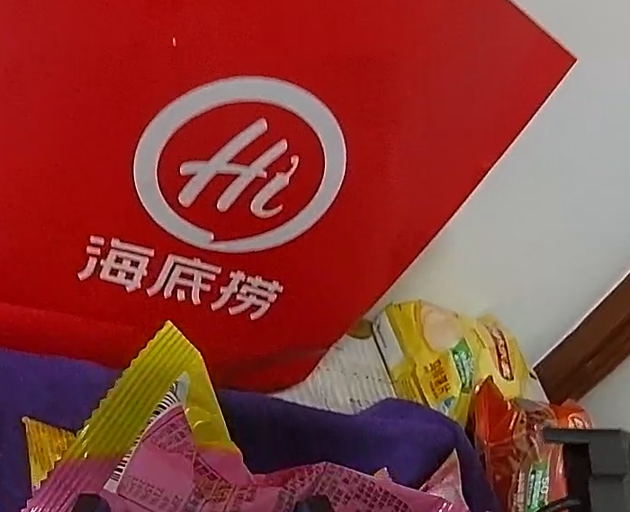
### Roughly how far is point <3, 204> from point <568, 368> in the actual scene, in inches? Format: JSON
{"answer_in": 26.9}

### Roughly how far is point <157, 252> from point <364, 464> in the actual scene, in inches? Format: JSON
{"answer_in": 7.5}

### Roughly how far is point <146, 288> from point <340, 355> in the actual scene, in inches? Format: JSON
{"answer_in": 8.5}

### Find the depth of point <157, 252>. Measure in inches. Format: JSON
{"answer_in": 9.2}

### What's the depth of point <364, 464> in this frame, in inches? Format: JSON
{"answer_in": 12.9}

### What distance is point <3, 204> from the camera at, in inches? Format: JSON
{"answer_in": 7.7}

